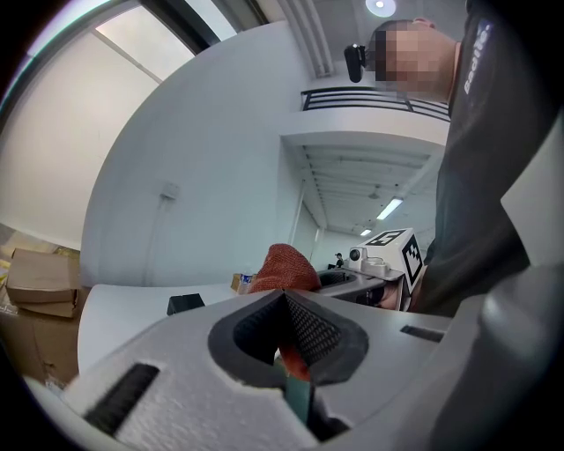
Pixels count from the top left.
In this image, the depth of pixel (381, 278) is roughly 0.14 m.
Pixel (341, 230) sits 5.23 m from the camera.
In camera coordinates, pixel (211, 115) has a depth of 0.67 m.
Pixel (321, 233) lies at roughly 5.58 m from the camera.
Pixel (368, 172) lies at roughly 1.99 m from the camera.
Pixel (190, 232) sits 0.72 m from the camera.
